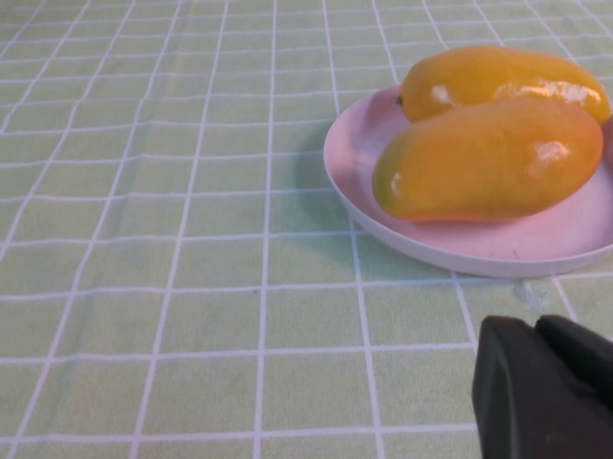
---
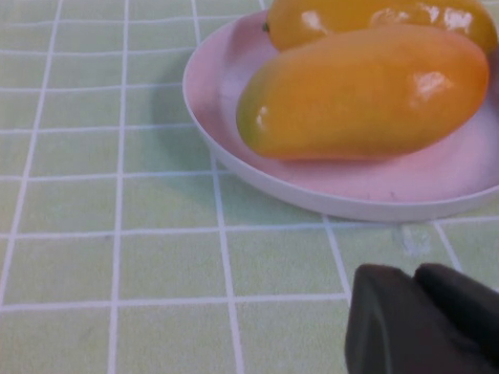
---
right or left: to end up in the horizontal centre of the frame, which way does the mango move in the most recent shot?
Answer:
Left
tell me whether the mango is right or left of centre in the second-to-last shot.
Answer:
Right
